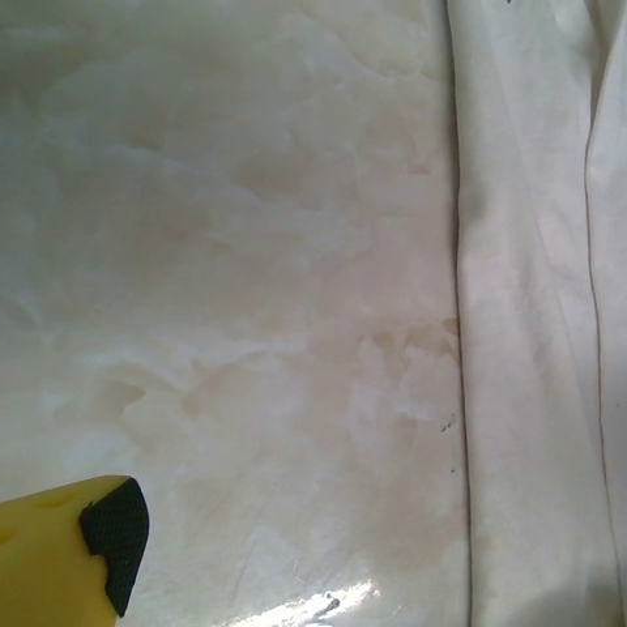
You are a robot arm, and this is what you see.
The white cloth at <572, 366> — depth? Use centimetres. About 27.1 cm from the camera.
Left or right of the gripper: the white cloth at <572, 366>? Right, I think.
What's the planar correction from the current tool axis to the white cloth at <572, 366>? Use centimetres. The gripper should go 9.5 cm right and 7.0 cm down.
